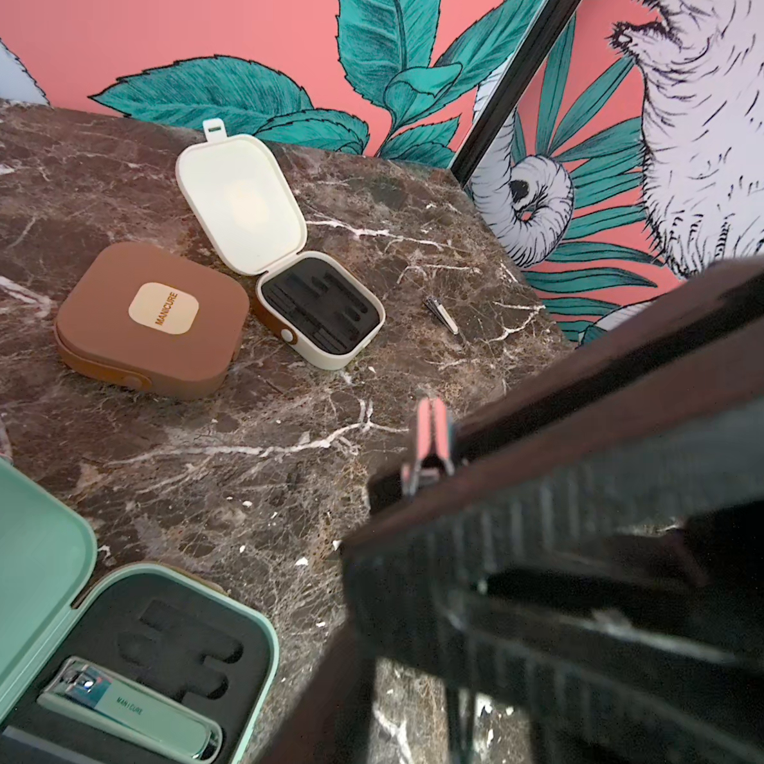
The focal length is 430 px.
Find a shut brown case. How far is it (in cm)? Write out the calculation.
Pixel: (151, 319)
Opposite edges: (125, 386), (178, 257)
Apparent size = sqrt((178 - 125)**2 + (386 - 257)**2) = 139 px
True size ~ 10.9 cm
Depth = focal length * true size / apparent size = 430 * 10.9 / 139 = 33.7 cm
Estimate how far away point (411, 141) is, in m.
0.719
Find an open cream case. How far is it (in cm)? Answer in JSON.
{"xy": [317, 319], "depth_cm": 41.5}
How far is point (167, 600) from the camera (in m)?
0.249
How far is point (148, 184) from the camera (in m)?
0.410
